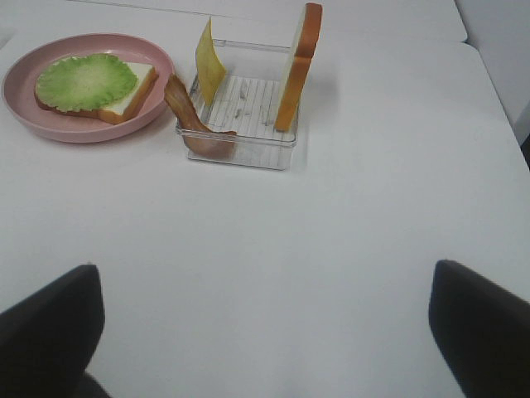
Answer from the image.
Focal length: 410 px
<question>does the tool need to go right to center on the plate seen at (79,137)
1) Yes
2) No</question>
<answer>2</answer>
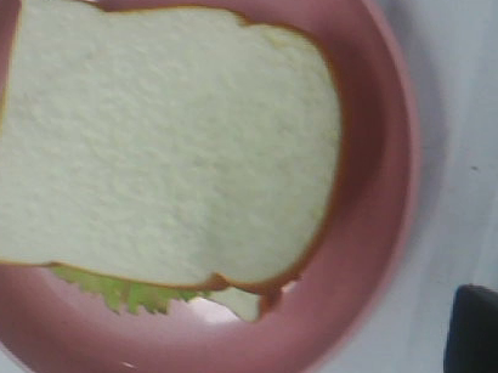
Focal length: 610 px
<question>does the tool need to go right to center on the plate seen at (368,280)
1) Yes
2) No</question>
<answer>1</answer>
